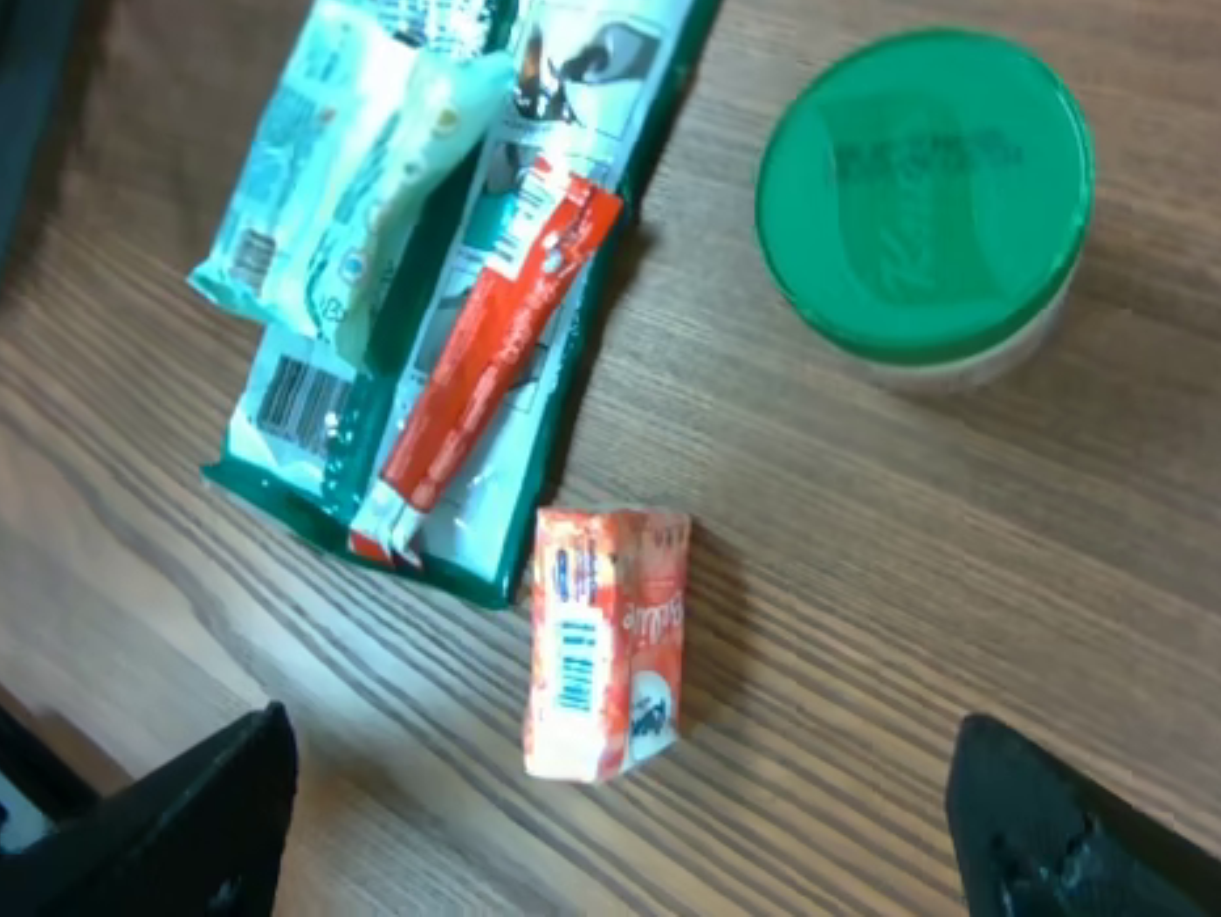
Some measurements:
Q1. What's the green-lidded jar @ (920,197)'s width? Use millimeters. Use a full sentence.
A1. Edge to edge, the green-lidded jar @ (920,197) spans 68 mm.

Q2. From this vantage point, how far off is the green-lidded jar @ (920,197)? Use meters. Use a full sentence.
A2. The green-lidded jar @ (920,197) sits 0.168 m from the camera.

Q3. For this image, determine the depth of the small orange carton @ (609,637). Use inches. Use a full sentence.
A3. The distance from the camera to the small orange carton @ (609,637) is 8.8 in.

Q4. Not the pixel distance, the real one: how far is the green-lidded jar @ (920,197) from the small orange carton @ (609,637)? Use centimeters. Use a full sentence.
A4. As the crow flies, the green-lidded jar @ (920,197) to the small orange carton @ (609,637) is 13.1 cm.

